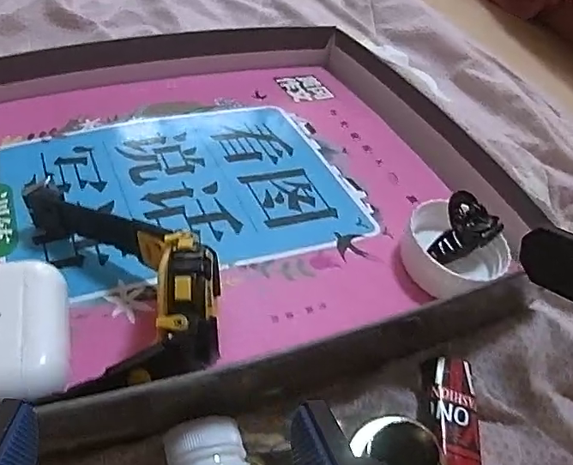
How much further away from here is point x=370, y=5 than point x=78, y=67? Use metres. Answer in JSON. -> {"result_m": 0.20}
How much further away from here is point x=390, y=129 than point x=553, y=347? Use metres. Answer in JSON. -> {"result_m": 0.09}
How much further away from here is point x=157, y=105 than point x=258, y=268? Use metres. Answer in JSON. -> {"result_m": 0.08}
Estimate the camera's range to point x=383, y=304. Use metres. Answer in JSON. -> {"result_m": 0.22}
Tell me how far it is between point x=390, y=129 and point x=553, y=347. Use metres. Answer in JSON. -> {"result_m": 0.16}
